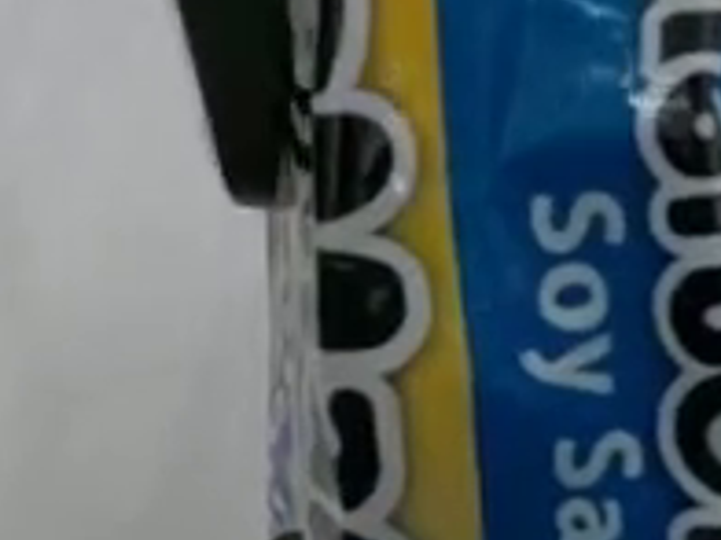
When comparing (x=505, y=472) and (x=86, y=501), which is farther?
(x=86, y=501)

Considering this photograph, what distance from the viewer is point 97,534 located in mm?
233

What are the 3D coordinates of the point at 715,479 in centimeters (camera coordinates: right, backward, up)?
(2.2, -7.2, -1.3)

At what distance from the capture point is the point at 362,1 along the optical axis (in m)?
0.07

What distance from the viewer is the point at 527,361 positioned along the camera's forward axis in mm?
71

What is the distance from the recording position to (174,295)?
26.3 centimetres

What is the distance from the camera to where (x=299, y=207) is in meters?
0.08

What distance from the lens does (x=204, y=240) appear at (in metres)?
0.27

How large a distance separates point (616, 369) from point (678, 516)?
10 mm

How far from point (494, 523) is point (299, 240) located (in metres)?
0.02

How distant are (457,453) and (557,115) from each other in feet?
0.07

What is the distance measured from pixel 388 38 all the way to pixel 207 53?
0.02 metres

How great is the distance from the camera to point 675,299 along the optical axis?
0.07 meters

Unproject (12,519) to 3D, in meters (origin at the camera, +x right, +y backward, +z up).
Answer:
(-0.069, -0.233, -0.050)

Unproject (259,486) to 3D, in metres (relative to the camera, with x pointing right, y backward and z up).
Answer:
(-0.021, -0.242, -0.045)

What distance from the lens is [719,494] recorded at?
0.07 m

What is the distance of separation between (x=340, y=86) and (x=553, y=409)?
23mm

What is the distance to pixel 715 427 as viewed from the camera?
0.234ft

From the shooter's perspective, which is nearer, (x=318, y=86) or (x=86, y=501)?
(x=318, y=86)
